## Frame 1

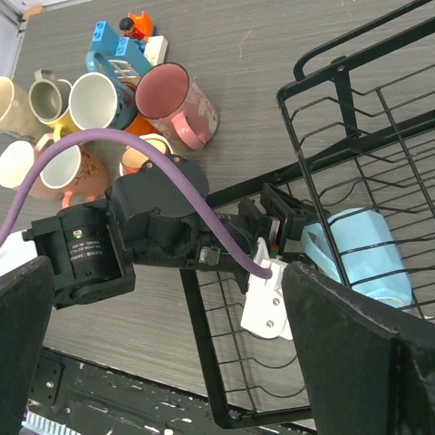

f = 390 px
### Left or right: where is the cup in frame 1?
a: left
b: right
a

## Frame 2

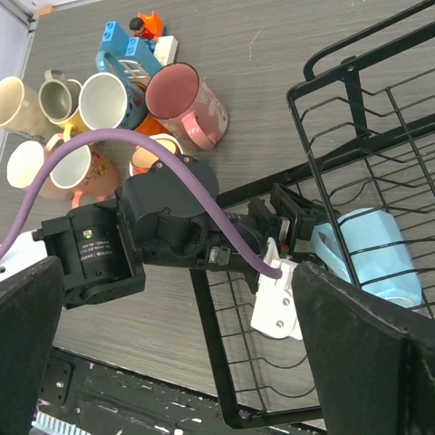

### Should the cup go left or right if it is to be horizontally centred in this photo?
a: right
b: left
a

